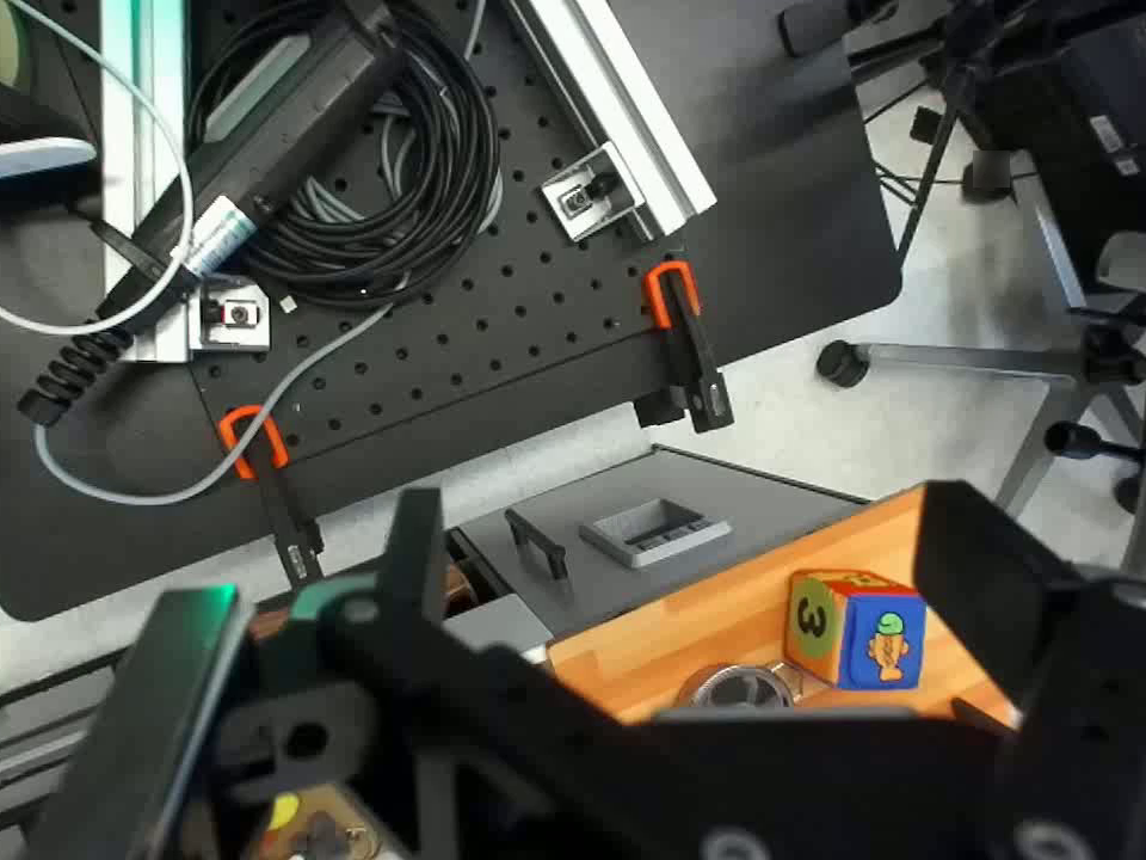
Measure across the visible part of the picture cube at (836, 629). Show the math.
Physical size ≈ 10.5 cm
Endpoints: (785, 627), (924, 635)
Size in the image = √((924 - 785)² + (635 - 627)²) = 139 px
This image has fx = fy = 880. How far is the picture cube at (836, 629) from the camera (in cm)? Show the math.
Distance = focal length · physical size / size in the image = 880 · 10.5 / 139 = 66.5 cm
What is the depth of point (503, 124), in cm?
53.0
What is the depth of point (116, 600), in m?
1.166
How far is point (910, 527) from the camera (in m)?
0.754
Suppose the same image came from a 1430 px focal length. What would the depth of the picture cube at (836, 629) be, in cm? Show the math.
Distance = focal length · physical size / size in the image = 1430 · 10.5 / 139 = 108.0 cm
